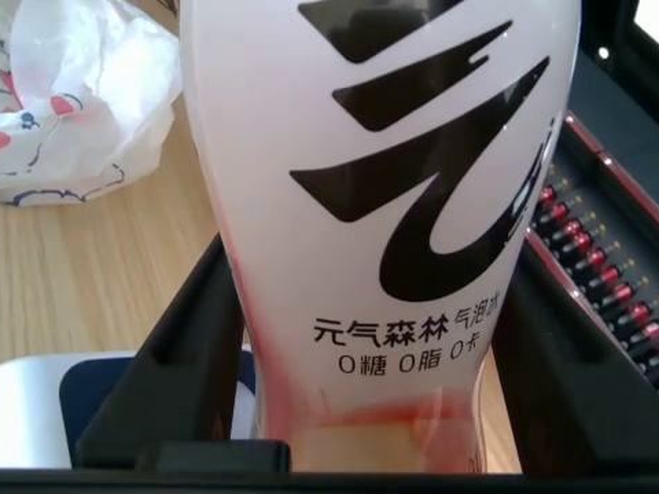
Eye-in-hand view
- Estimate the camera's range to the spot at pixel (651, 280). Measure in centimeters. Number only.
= 141.2
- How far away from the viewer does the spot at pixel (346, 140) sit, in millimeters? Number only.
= 63
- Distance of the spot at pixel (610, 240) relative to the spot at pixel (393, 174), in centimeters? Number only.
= 169.5
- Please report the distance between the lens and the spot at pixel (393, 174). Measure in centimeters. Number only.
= 6.6
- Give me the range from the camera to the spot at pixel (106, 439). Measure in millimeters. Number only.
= 66
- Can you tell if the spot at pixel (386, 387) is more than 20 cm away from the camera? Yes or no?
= No
